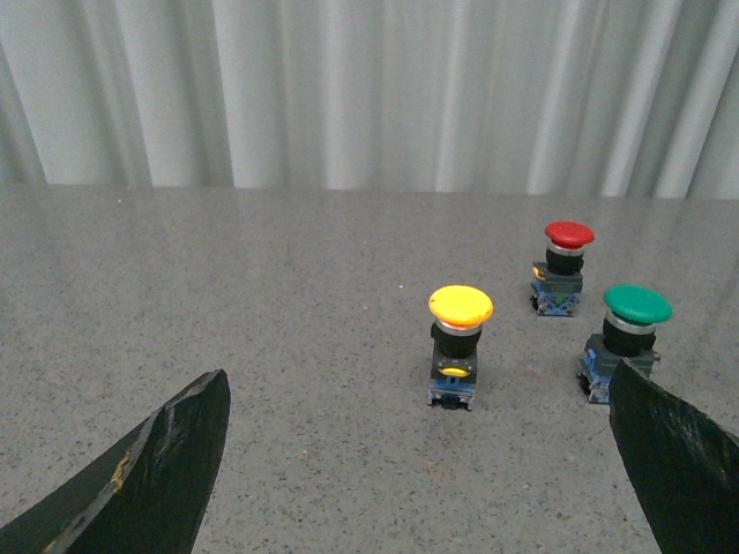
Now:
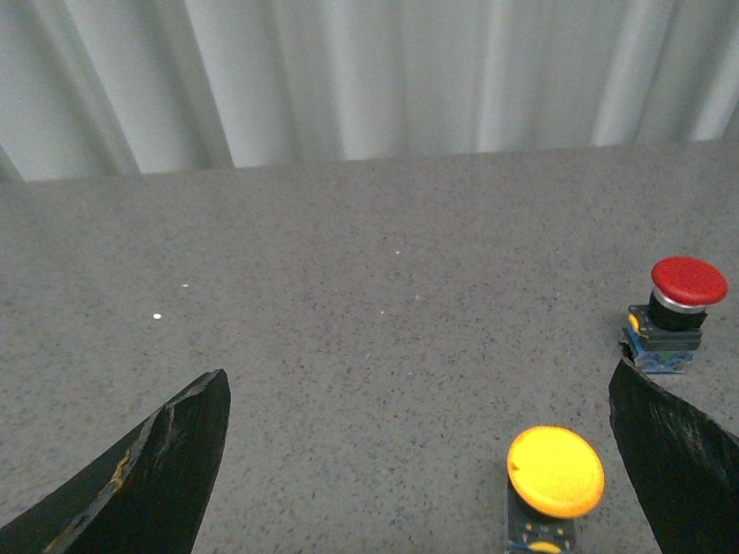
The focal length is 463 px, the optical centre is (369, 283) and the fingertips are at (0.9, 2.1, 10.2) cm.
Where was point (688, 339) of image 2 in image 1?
[573, 282]
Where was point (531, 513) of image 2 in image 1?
[446, 349]
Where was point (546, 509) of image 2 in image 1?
[454, 324]
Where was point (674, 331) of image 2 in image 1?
[563, 275]
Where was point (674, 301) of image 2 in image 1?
[561, 247]
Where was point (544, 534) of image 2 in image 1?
[454, 363]
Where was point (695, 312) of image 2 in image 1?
[575, 255]
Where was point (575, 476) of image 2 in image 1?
[473, 305]
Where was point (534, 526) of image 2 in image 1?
[447, 360]
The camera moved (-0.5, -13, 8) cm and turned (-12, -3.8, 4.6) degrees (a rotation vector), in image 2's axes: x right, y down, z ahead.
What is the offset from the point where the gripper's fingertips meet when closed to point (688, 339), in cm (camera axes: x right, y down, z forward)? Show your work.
In image 1: (573, 282)
Lens distortion: small
With the camera's turn undone = (573, 282) rotated by (12, 3.8, -4.6) degrees = (612, 163)
Disparity in y = 163 − 339 = -176 px
Pixels from centre = 163 − 283 = -120 px
Depth = (focal length × move down − pixels from centre × move ahead) ÷ disparity = (463 × (-13) − (-120) × 8) ÷ (-176) = (-6019 − (-960)) ÷ (-176) = -5059 ÷ (-176) = 28.7 cm
Right of the camera ≈ 20.1 cm
Down from the camera ≈ 3.5 cm
From the fingertips = (right, down, depth) − fingertips = (20.1, 3.5, 28.7) − (0.9, 2.1, 10.2) = (19.2, 1.4, 18.5) cm
Would the fingertips close on that exact spot? no
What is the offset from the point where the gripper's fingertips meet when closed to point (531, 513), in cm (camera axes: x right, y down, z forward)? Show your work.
In image 1: (446, 349)
Lens distortion: small
With the camera's turn undone = (446, 349) rotated by (12, 3.8, -4.6) degrees = (479, 244)
Disparity in y = 244 − 513 = -269 px
Pixels from centre = 244 − 283 = -39 px
Depth = (focal length × move down − pixels from centre × move ahead) ÷ disparity = (463 × (-13) − (-39) × 8) ÷ (-269) = (-6019 − (-312)) ÷ (-269) = -5707 ÷ (-269) = 21.2 cm
Right of the camera = (x − centre x) × depth ÷ focal length = (531 − 369) × 21.2 ÷ 463 = 7.4 cm
Down from the camera = (y − centre y) × depth ÷ focal length = (513 − 283) × 21.2 ÷ 463 = 10.5 cm
From the fingertips = (right, down, depth) − fingertips = (7.4, 10.5, 21.2) − (0.9, 2.1, 10.2) = (6.5, 8.4, 11.0) cm
Would the fingertips close on that exact spot? no
